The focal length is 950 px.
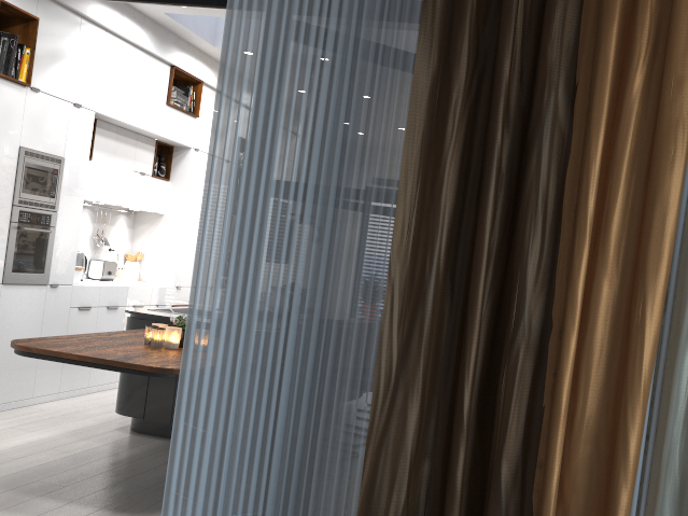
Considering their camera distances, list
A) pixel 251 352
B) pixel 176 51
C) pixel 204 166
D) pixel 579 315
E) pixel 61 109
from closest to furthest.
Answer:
1. pixel 579 315
2. pixel 251 352
3. pixel 61 109
4. pixel 176 51
5. pixel 204 166

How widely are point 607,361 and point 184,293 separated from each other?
8302 millimetres

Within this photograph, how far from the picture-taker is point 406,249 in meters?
2.17

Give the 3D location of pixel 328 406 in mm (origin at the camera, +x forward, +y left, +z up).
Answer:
(2340, 37, -365)

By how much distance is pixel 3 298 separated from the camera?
701cm

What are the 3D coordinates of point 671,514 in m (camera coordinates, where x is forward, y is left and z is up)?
(2.09, -0.73, -0.57)

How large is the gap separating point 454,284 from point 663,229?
479 millimetres

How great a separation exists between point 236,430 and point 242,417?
0.05 metres

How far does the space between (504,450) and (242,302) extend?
75 cm

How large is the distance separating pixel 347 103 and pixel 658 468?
113 cm

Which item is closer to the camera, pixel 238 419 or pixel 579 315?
pixel 579 315

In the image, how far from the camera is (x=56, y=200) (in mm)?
7505

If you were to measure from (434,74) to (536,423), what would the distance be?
834 millimetres

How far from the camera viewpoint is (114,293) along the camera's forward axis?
8628 millimetres

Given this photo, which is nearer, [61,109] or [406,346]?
[406,346]

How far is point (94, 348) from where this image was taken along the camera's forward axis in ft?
17.0

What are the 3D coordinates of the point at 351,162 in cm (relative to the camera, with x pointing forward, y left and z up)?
(236, -2, 24)

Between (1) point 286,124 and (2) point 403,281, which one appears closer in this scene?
(2) point 403,281

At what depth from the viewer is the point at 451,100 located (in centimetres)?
218

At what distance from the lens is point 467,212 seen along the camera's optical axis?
2204mm

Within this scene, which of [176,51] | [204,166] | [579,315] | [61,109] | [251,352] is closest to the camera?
[579,315]

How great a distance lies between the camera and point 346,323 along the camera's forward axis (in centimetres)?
232

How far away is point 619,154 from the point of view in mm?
2137
